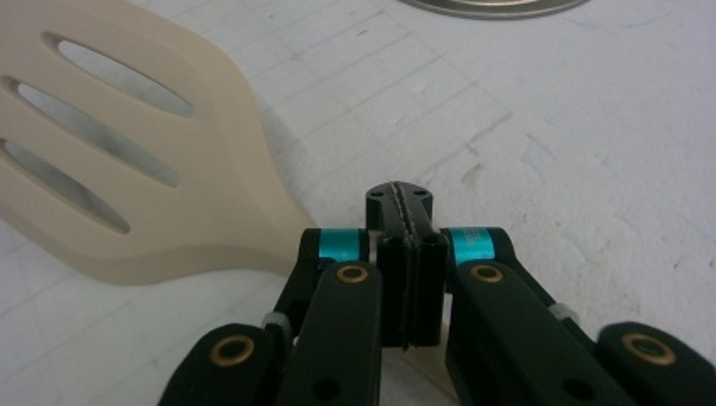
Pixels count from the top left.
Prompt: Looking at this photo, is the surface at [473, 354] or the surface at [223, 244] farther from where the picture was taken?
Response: the surface at [223, 244]

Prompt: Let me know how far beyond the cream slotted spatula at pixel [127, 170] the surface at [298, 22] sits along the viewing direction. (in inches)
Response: 2.5 in

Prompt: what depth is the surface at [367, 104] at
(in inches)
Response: 5.6 in

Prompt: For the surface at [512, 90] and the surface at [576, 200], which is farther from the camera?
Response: the surface at [512, 90]

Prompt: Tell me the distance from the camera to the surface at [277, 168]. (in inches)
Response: 5.1 in

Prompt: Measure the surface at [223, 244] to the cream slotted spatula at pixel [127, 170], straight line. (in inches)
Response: 1.4 in

